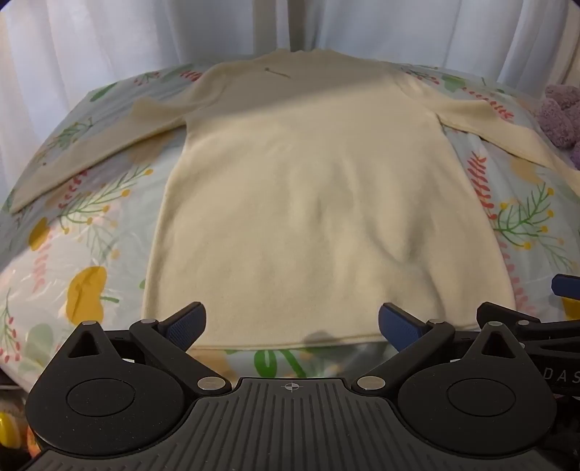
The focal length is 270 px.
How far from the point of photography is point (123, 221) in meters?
0.28

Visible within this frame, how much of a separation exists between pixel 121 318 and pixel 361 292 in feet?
0.74

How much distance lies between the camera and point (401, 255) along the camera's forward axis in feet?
0.77

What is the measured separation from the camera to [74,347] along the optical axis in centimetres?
6.6

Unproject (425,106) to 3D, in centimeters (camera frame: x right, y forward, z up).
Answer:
(22.3, 37.4, 22.2)

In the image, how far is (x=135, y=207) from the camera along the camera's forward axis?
0.942 feet

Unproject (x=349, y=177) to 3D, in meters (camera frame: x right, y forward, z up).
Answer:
(0.065, 0.293, 0.069)

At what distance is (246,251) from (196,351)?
10.2 cm

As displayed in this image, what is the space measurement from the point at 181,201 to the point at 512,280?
385 millimetres

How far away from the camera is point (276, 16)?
1.454 ft

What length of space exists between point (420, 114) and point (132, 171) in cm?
43.9

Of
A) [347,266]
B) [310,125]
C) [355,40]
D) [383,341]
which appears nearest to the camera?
[383,341]

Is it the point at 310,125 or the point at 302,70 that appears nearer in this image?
the point at 310,125

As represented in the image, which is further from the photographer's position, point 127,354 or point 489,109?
point 489,109

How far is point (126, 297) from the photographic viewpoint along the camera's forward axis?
0.757 ft

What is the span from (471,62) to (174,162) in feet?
2.42

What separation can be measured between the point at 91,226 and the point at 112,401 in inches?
12.47

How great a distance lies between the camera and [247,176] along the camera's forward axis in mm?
298

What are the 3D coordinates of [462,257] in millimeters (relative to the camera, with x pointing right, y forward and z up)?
(176, 239, -18)

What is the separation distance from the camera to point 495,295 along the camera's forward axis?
0.21 m

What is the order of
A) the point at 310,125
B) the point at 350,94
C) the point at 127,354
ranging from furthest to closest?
the point at 350,94
the point at 310,125
the point at 127,354

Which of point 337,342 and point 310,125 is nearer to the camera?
point 337,342

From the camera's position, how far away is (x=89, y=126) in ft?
1.35
